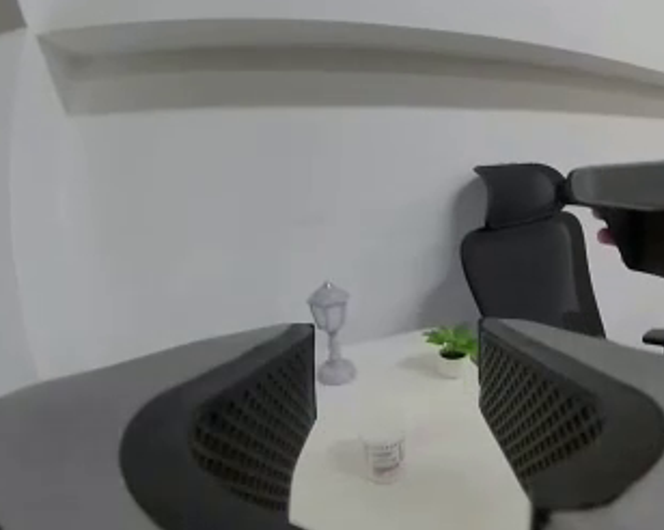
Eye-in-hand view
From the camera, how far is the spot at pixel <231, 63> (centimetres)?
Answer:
Around 71.4 centimetres.
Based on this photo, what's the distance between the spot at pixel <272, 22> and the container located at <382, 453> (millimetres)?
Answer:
Close to 788 millimetres.
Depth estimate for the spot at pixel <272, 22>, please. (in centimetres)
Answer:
57.3 centimetres from the camera.
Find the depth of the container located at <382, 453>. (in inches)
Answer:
It's 16.1 inches away.
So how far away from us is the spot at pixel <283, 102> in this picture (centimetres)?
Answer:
Around 74.8 centimetres.
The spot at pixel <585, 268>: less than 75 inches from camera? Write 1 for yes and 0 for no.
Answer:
1
